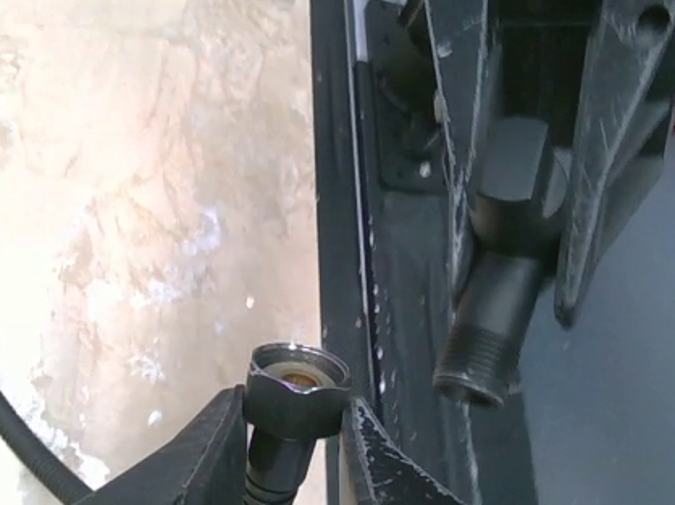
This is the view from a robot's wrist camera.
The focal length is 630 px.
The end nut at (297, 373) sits 14 cm from the camera.
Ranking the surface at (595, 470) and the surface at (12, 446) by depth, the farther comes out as the surface at (595, 470).
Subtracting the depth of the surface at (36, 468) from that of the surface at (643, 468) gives 13 cm.
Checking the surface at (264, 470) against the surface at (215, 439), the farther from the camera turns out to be the surface at (264, 470).
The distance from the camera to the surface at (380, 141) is 52 cm.
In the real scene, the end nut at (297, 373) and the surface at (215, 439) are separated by 3 cm, point to point.
